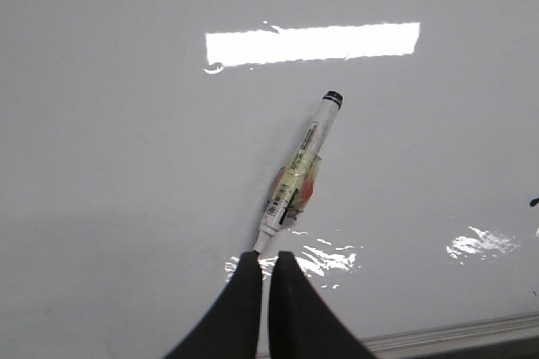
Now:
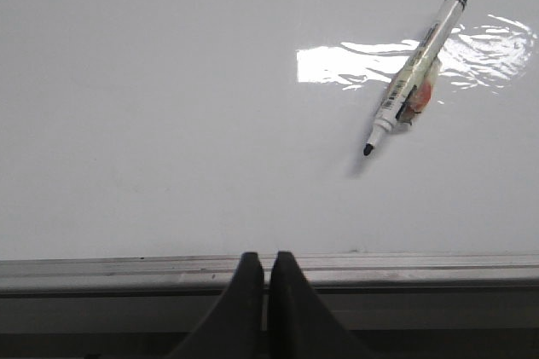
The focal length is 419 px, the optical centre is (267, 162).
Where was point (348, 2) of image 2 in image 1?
[233, 91]
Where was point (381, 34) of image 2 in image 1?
[266, 125]
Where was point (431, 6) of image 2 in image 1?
[312, 94]
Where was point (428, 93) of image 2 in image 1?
[310, 189]
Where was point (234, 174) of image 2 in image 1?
[122, 285]
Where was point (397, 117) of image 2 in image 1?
[280, 222]
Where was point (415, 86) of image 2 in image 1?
[297, 189]
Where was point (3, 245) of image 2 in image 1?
out of view
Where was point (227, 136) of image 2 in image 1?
[112, 244]
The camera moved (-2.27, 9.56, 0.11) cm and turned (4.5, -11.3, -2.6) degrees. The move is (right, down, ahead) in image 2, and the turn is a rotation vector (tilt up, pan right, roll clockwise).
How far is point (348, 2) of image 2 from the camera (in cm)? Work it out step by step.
Match in image 1: (233, 91)
Lens distortion: small
With the camera's turn undone = (233, 91) rotated by (-4.5, 11.3, 2.6) degrees = (318, 125)
Disparity in y = 125 − 2 = 123 px
Pixels from centre = 125 − 162 = -37 px
Depth = (focal length × move down − pixels from centre × move ahead) / disparity = (419 × 9.56 − (-37) × 0.11) / 123 = (4005.64 − (-4.07)) / 123 = 4009.71 / 123 = 32.6 cm
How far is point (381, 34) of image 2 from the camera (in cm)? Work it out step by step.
Match in image 1: (266, 125)
Lens distortion: small
With the camera's turn undone = (266, 125) rotated by (-4.5, 11.3, 2.6) degrees = (351, 160)
Disparity in y = 160 − 34 = 126 px
Pixels from centre = 160 − 162 = -2 px
Depth = (focal length × move down − pixels from centre × move ahead) / disparity = (419 × 9.56 − (-2) × 0.11) / 126 = (4005.64 − (-0.22)) / 126 = 4005.86 / 126 = 31.8 cm
